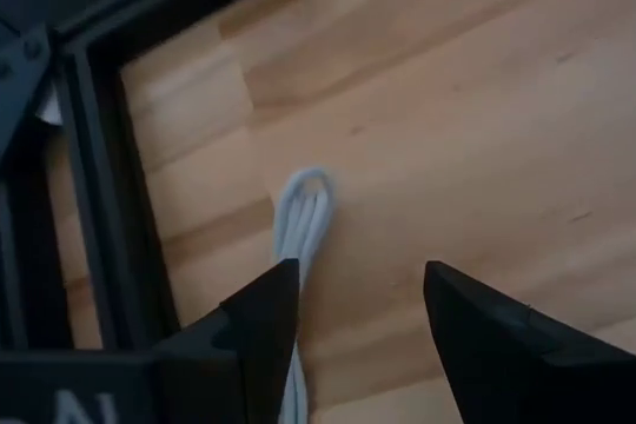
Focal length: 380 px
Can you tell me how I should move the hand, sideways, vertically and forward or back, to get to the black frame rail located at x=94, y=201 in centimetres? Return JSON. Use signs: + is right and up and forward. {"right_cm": -11.4, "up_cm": 0.5, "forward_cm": 5.9}
